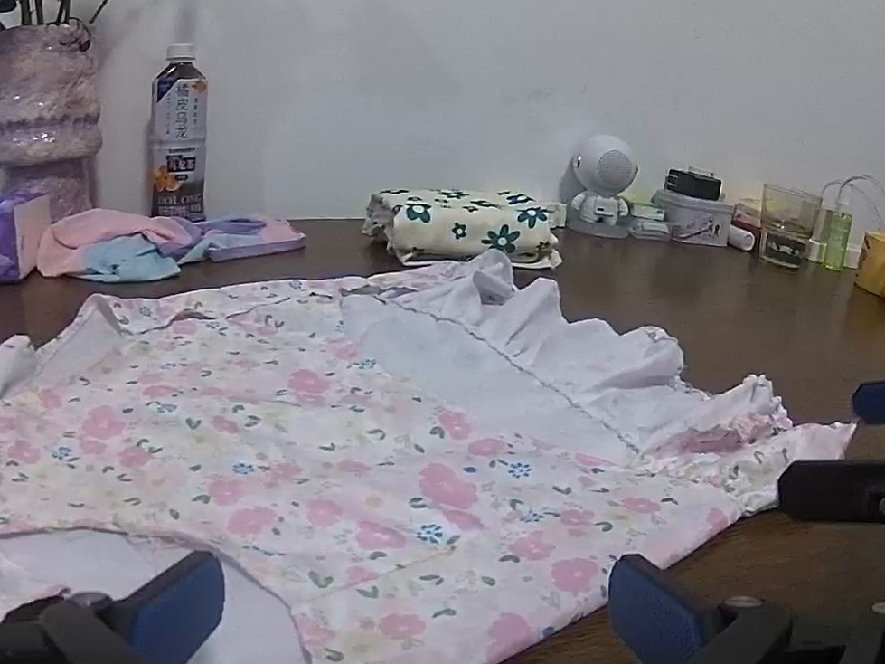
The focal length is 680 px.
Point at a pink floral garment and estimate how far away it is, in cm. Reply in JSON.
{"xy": [420, 543], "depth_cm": 24.7}
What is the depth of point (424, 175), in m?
0.814
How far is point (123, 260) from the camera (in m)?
0.531
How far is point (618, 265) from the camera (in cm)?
68.2
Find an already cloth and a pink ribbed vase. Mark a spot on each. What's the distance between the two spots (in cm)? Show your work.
Already cloth: pixel (426, 224), depth ≈ 58.4 cm
Pink ribbed vase: pixel (44, 139), depth ≈ 56.6 cm
Offset across the image ≈ 39.8 cm
Depth offset = 58.4 − 56.6 = 1.8 cm
Total distance = √(offset across the image² + depth offset²) = √(39.8² + 1.8²) = 39.8 cm
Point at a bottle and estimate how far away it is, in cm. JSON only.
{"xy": [180, 90], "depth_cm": 62.6}
